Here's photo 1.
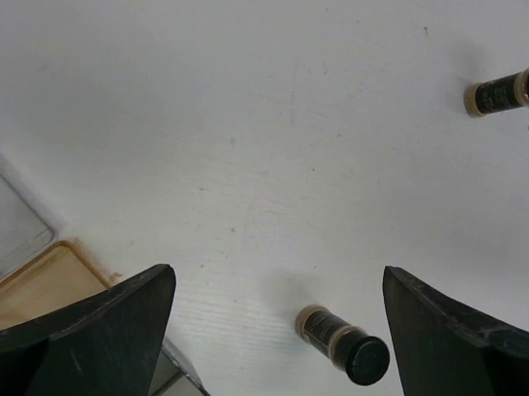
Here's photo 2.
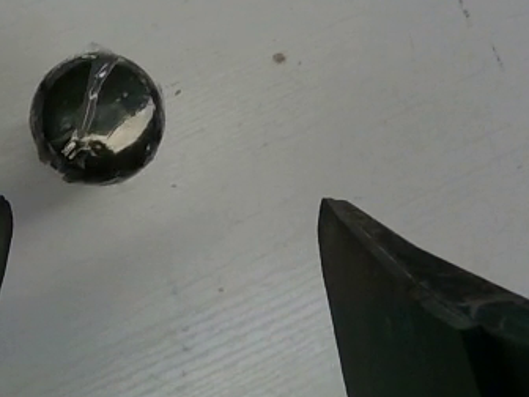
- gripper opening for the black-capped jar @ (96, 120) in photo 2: 4.1 cm
